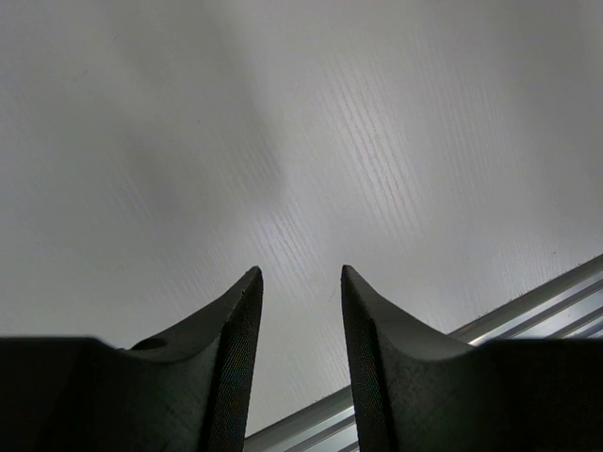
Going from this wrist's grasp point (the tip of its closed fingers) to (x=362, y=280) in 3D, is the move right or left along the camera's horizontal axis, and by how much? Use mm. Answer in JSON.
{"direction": "right", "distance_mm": 24}

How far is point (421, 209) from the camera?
263 millimetres

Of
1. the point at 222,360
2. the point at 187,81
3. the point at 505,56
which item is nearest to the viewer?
the point at 222,360

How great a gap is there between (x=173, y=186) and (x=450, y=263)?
21.1 centimetres

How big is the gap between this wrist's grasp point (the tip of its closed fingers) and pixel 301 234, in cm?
10.0

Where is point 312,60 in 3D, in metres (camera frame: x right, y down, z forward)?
(0.009, -0.099, 0.217)

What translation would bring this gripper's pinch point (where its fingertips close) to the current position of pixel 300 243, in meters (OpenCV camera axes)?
(0.003, -0.006, 0.101)

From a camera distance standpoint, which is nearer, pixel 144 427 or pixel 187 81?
pixel 144 427

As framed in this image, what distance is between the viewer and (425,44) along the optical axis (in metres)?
0.23

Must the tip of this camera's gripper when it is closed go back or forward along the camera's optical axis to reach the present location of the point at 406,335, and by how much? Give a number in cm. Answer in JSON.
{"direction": "back", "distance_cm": 7.1}

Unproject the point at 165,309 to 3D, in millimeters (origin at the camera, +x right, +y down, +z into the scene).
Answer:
(-89, 56, 244)

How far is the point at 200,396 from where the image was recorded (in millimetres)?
60

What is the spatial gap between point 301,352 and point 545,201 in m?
0.23

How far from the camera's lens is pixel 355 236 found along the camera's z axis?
258 millimetres

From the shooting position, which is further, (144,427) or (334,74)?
(334,74)

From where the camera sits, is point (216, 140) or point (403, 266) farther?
point (403, 266)

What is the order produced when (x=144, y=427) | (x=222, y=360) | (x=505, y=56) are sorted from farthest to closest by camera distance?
(x=505, y=56), (x=222, y=360), (x=144, y=427)

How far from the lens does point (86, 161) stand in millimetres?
208

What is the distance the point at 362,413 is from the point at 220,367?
4.4 cm

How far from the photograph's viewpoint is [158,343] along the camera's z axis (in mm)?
73

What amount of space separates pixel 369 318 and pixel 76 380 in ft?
0.22

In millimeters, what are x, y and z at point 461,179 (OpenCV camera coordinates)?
(118, -34, 262)

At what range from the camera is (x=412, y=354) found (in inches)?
2.43

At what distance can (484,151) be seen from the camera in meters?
0.26

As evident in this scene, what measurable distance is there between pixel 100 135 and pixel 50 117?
1.00 inches

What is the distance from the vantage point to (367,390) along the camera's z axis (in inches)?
3.37
